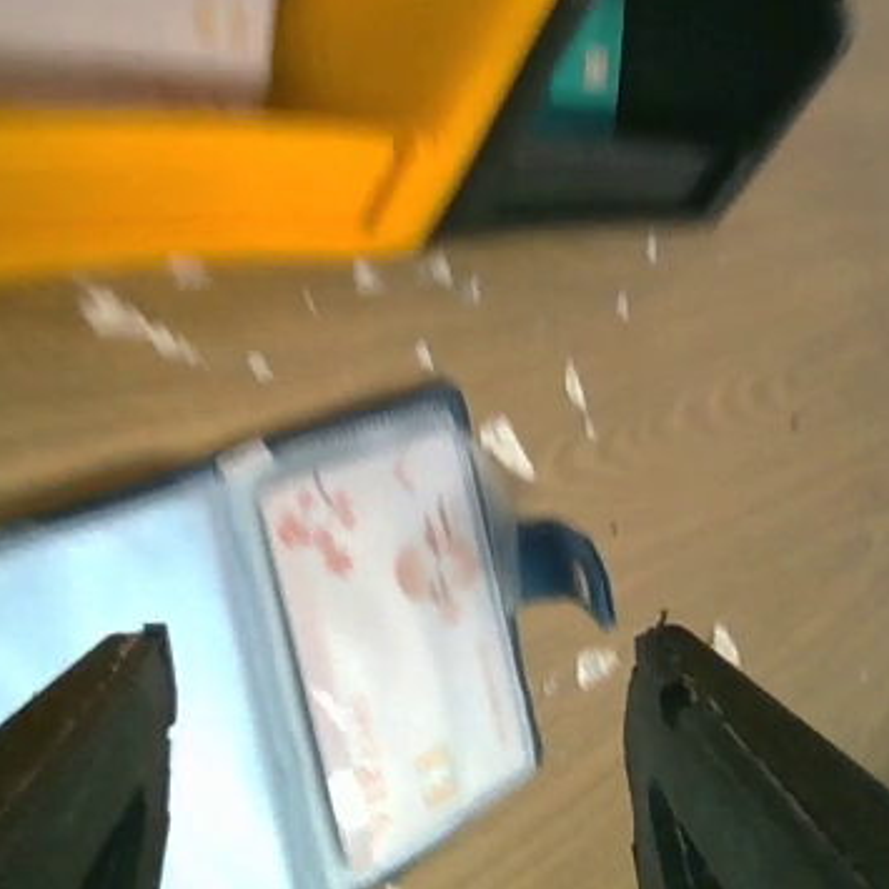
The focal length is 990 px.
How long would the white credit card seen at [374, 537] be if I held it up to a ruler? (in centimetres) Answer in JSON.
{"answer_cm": 8.7}
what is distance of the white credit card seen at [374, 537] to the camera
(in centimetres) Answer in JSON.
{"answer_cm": 21.9}
